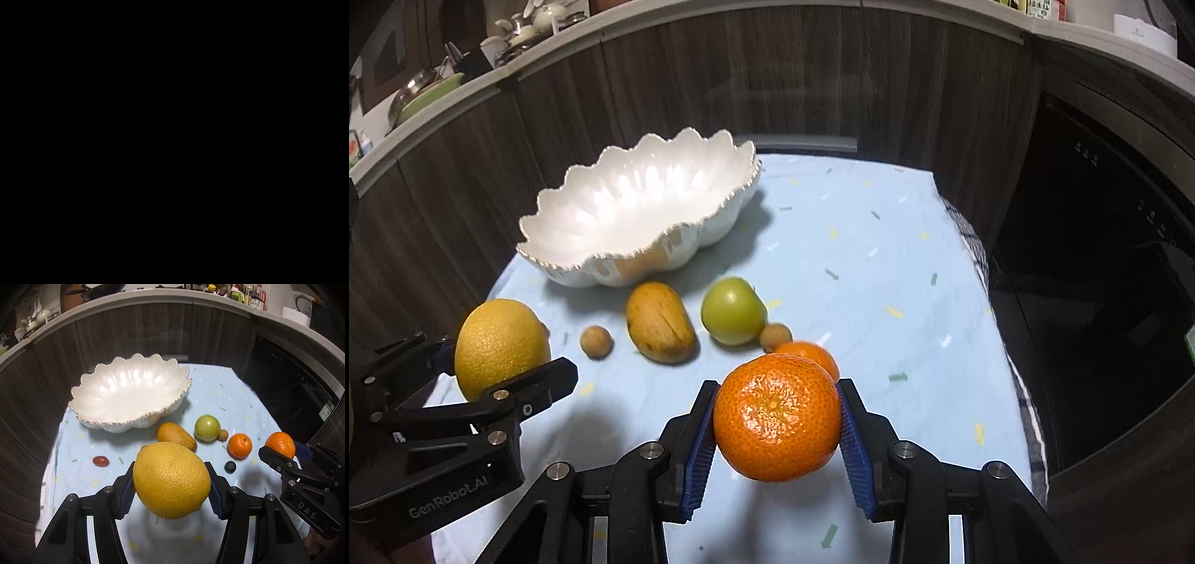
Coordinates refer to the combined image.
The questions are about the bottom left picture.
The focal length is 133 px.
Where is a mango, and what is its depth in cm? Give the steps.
Location: (176, 436)
Opposite edges: (157, 429), (195, 441)
Size in the image = √((195 − 157)² + (441 − 429)²) = 40 px
Actual size ≈ 6.9 cm
Depth = focal length × actual size ÷ size in the image = 133 × 6.9 ÷ 40 = 22.9 cm
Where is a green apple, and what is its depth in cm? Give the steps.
Location: (207, 427)
Opposite edges: (200, 440), (214, 416)
Size in the image = √((214 − 200)² + (440 − 416)²) = 28 px
Actual size ≈ 4.8 cm
Depth = focal length × actual size ÷ size in the image = 133 × 4.8 ÷ 28 = 22.8 cm
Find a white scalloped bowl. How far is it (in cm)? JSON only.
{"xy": [129, 392], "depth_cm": 33.4}
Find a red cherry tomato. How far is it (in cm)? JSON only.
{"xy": [101, 461], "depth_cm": 20.0}
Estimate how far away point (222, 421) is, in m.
0.28
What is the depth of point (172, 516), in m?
0.07
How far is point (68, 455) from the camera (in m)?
0.21
